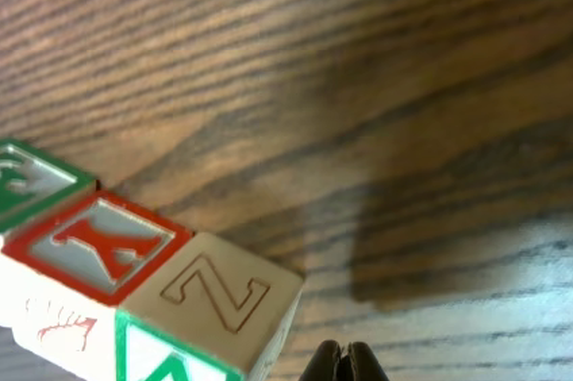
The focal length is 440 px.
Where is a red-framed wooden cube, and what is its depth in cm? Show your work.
Location: (89, 254)
Edge pixels: (40, 355), (119, 199)
Span in the image = √((119 − 40)² + (355 − 199)²) = 175 px
True span ≈ 4.1 cm
Depth = focal length × true span ÷ span in the image = 440 × 4.1 ÷ 175 = 10.3 cm
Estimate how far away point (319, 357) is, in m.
0.08
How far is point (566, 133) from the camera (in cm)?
7.4
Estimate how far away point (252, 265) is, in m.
0.11
